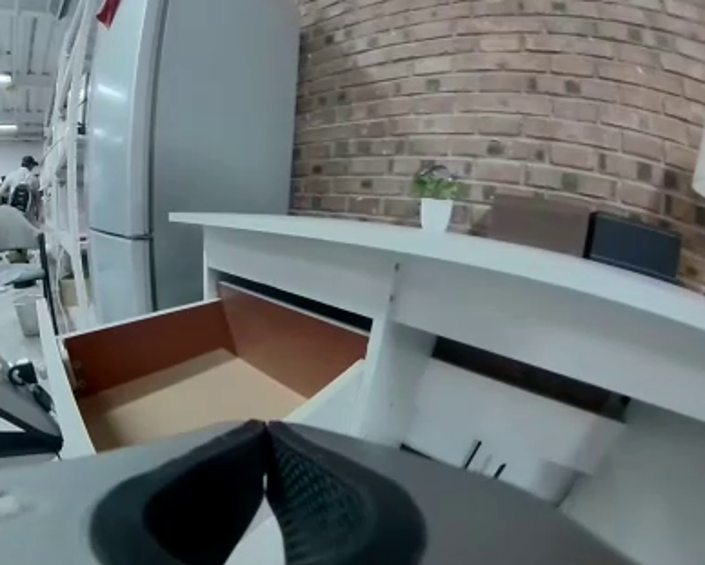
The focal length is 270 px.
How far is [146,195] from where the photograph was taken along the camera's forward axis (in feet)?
1.516

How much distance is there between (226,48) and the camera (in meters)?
0.540

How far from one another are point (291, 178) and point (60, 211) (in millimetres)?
1533

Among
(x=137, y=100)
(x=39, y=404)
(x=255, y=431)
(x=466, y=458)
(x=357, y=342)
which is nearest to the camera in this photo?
(x=255, y=431)

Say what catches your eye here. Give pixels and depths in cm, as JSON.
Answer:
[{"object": "open drawer", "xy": [177, 369], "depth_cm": 37.1}, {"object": "plant", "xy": [433, 188], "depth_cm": 61.5}]

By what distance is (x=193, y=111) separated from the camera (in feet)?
1.682

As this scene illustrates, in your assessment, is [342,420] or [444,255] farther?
[342,420]

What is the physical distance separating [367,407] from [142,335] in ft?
1.076

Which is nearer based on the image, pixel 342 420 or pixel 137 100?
pixel 342 420

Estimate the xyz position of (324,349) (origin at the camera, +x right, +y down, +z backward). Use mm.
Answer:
(-34, 87, -354)

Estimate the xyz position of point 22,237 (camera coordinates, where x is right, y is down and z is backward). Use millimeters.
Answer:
(-1754, -270, -806)

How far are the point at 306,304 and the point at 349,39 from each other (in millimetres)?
932

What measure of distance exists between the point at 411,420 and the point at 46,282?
1.792 meters

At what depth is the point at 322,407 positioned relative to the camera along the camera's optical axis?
0.236m

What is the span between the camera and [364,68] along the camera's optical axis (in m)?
0.775

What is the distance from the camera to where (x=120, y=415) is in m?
0.250

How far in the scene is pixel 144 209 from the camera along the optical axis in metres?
0.465

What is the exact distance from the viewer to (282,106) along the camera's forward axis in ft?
2.565
